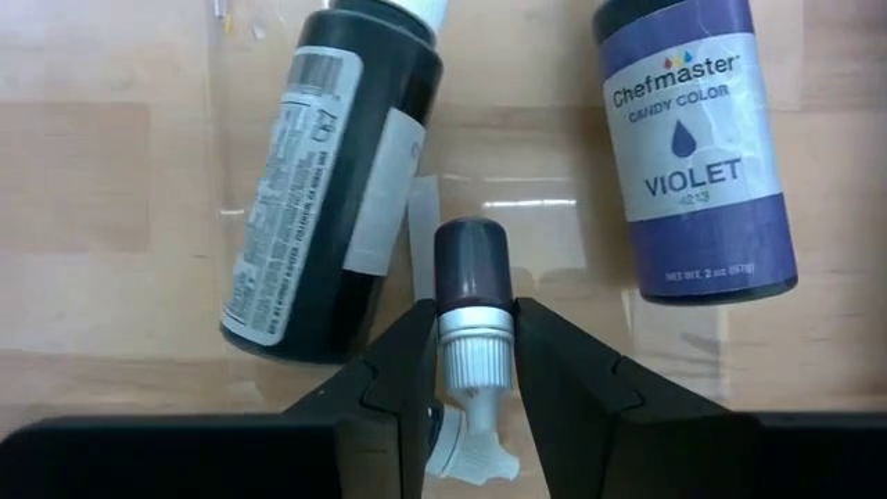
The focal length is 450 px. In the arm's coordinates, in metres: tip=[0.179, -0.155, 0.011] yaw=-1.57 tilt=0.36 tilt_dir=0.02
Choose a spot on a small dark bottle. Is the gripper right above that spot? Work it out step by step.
Small dark bottle: at (473, 270)
Where the gripper would land: (483, 323)
Offset right in the image: about -0.003 m
Offset up in the image: about 0.014 m
Image right, in the arm's axes = (cos(yaw), sin(yaw)) = (cos(-1.57), sin(-1.57)) = (0.001, -1.000)
Image up, in the arm's axes = (-sin(yaw), cos(yaw)) = (1.000, 0.001)
Move = offset right * image right + offset up * image up = -0.003 * (0.001, -1.000) + 0.014 * (1.000, 0.001) = (0.014, 0.003) m
Goal = tip + move = (0.179, -0.155) + (0.014, 0.003) = (0.193, -0.152) m
Distance to move = sqrt(0.014^2 + 0.003^2) = 0.014 m
Lined up (within 0.02 m)? 0.014 < 0.02, so yes
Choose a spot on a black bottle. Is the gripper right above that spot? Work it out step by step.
Black bottle: at (326, 180)
Where the gripper would land: (483, 323)
Offset right in the image: about -0.033 m
Offset up in the image: about 0.032 m
Image right, in the arm's axes = (cos(yaw), sin(yaw)) = (cos(-1.57), sin(-1.57)) = (0.001, -1.000)
Image up, in the arm's axes = (-sin(yaw), cos(yaw)) = (1.000, 0.001)
Move = offset right * image right + offset up * image up = -0.033 * (0.001, -1.000) + 0.032 * (1.000, 0.001) = (0.032, 0.033) m
Goal = tip + move = (0.179, -0.155) + (0.032, 0.033) = (0.211, -0.122) m
Distance to move = sqrt(0.032^2 + 0.033^2) = 0.046 m
Lined up (within 0.02 m)? 0.046 >= 0.02, so no
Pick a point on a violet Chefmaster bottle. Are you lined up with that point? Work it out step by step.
Violet Chefmaster bottle: at (693, 139)
Where the gripper would land: (483, 323)
Offset right in the image: about 0.044 m
Offset up in the image: about 0.043 m
Image right, in the arm's axes = (cos(yaw), sin(yaw)) = (cos(-1.57), sin(-1.57)) = (0.001, -1.000)
Image up, in the arm's axes = (-sin(yaw), cos(yaw)) = (1.000, 0.001)
Move = offset right * image right + offset up * image up = 0.044 * (0.001, -1.000) + 0.043 * (1.000, 0.001) = (0.043, -0.044) m
Goal = tip + move = (0.179, -0.155) + (0.043, -0.044) = (0.222, -0.199) m
Distance to move = sqrt(0.043^2 + (-0.044)^2) = 0.062 m
Lined up (within 0.02 m)? 0.062 >= 0.02, so no
